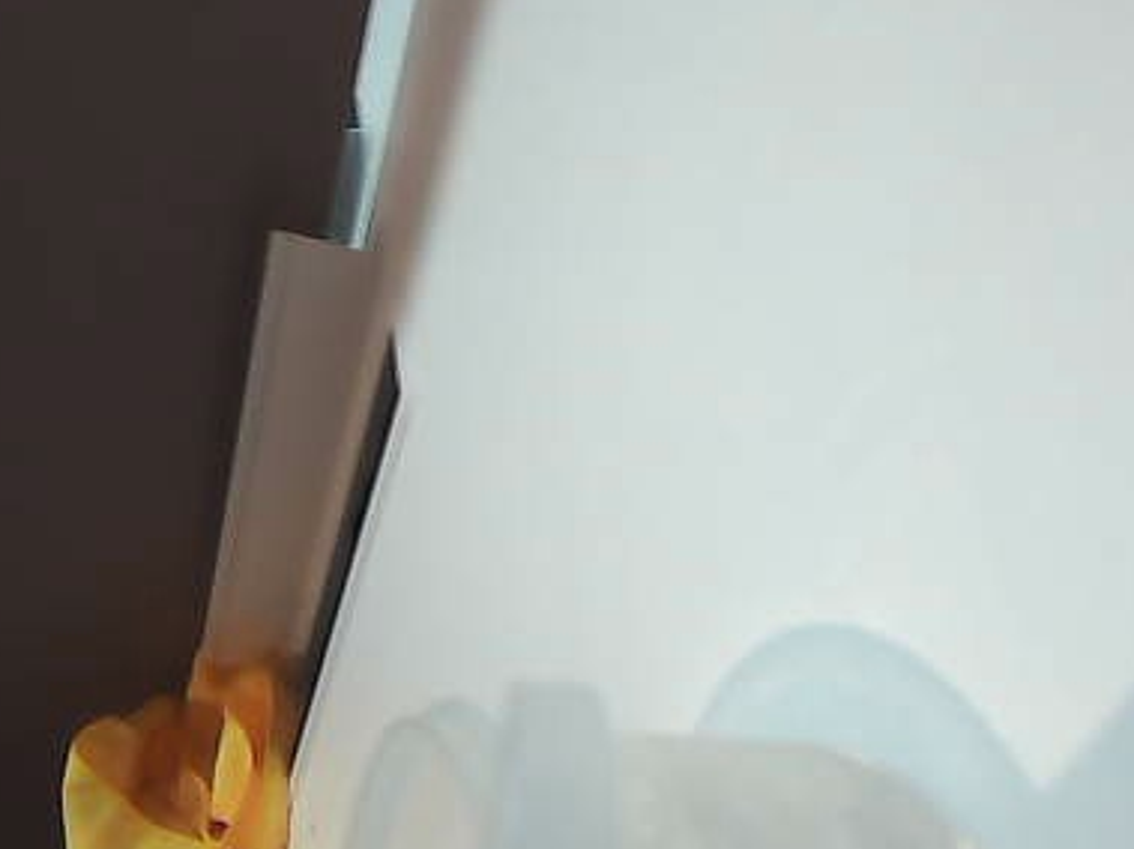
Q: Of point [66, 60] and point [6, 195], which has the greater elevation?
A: Point [6, 195].
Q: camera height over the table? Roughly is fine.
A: Around 0.13 meters.
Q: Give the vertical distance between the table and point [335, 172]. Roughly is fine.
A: Around 0.02 meters.
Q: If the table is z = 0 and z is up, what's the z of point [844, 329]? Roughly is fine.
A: Around 0.00 meters.
